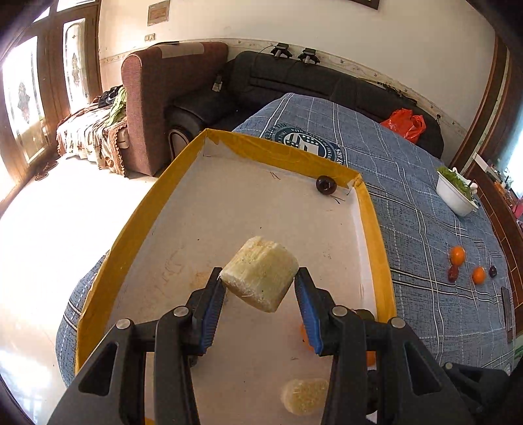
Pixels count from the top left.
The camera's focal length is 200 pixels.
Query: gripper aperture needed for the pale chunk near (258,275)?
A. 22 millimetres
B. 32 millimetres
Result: B
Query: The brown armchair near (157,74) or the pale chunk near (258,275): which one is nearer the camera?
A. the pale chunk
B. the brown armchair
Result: A
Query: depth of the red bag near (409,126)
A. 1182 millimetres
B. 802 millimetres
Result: B
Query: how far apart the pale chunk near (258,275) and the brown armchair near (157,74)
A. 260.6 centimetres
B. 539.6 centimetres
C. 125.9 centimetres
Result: C
